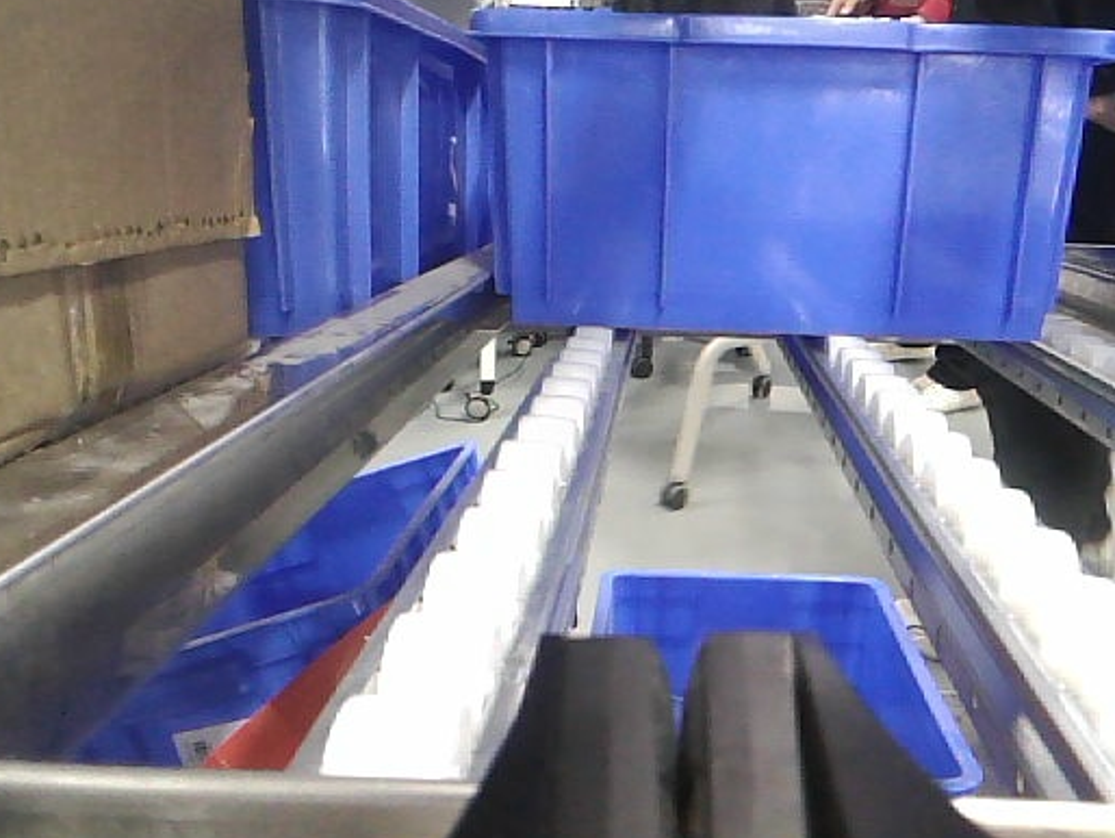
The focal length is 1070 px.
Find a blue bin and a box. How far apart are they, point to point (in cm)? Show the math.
Blue bin: at (712, 174), depth ≈ 59.7 cm
Box: at (109, 70), depth ≈ 36.5 cm
Gap across the image ≈ 21.5 cm
Depth gap = 59.7 − 36.5 = 23.2 cm
Straight-line distance = √(gap across the image² + depth gap²) = √(21.5² + 23.2²) = 31.6 cm
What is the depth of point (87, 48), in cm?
35.2
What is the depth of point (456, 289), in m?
0.62
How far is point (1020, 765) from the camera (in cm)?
25.7
